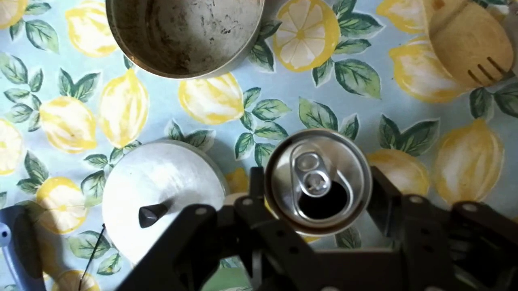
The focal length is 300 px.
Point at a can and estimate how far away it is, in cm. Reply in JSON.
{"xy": [317, 172], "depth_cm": 14.4}
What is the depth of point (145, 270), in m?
0.086
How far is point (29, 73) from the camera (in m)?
0.378
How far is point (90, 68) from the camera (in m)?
0.364
